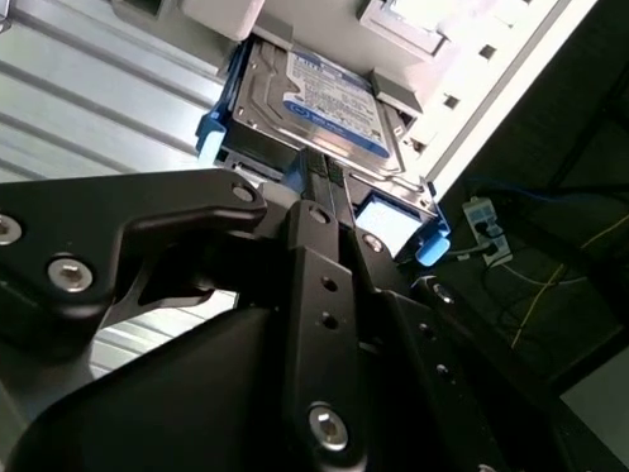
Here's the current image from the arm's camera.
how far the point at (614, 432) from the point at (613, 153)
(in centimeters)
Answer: 86.1 centimeters
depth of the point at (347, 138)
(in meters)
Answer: 0.236 meters
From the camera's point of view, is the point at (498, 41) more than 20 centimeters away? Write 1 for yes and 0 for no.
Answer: 1
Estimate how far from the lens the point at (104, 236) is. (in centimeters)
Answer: 8.0 centimeters
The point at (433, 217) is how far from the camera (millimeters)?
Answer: 227 millimeters
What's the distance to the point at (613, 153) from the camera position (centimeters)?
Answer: 126.8 centimeters
